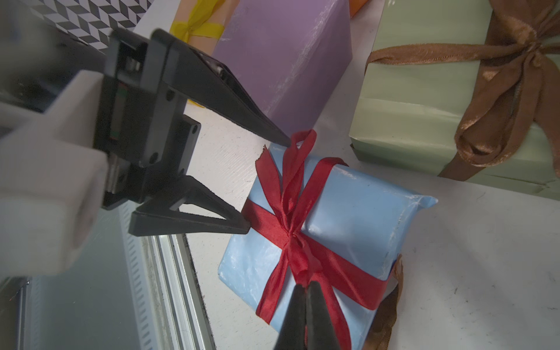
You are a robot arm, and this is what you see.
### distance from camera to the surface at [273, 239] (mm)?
Approximately 161 mm

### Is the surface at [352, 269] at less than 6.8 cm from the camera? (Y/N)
N

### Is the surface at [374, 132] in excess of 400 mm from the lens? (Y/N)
N

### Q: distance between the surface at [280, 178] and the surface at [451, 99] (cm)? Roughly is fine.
Approximately 14 cm

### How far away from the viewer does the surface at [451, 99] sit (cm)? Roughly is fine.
Approximately 14 cm

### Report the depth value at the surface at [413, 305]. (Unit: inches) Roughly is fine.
Approximately 7 in

